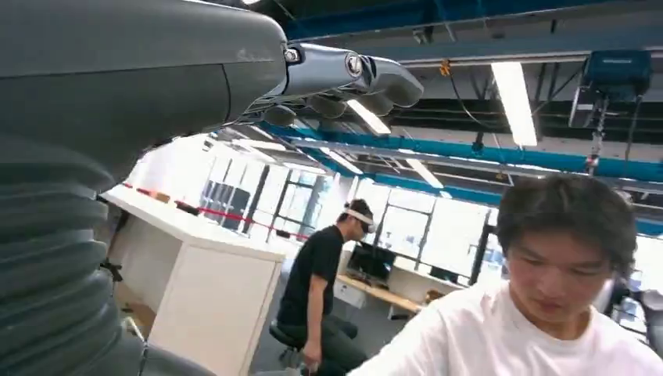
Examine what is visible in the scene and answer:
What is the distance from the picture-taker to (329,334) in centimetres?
178.0

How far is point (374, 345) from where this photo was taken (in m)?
2.391

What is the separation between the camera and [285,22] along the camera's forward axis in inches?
126.94

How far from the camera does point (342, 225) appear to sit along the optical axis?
6.468ft

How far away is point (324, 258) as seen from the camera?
71.06 inches
